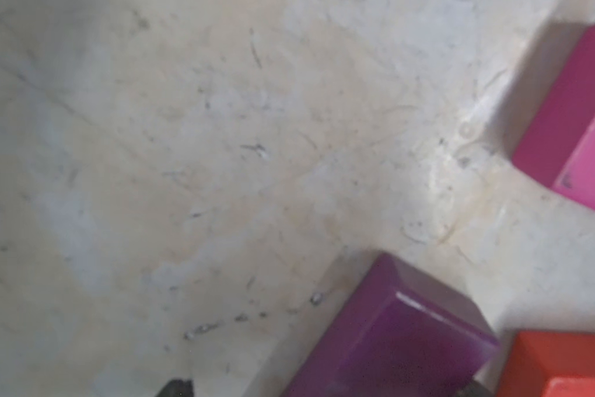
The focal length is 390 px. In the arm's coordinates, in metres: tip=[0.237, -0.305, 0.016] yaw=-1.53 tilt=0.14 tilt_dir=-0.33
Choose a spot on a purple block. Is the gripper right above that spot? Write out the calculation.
Purple block: pixel (373, 382)
Spot straight below the gripper: (308, 388)
Gap right in the picture: about 0.014 m
Gap up in the picture: about 0.012 m
Picture right, in the arm's axes = (cos(yaw), sin(yaw)) = (cos(-1.53), sin(-1.53)) = (0.041, -0.999)
Picture up, in the arm's axes = (-sin(yaw), cos(yaw)) = (0.999, 0.041)
Move = gap right * picture right + gap up * picture up = 0.014 * (0.041, -0.999) + 0.012 * (0.999, 0.041) = (0.013, -0.013) m
Goal = tip + move = (0.237, -0.305) + (0.013, -0.013) = (0.250, -0.318) m
Distance to move = sqrt(0.013^2 + (-0.013)^2) = 0.018 m
Lined up (within 0.02 m)? 0.018 < 0.02, so yes
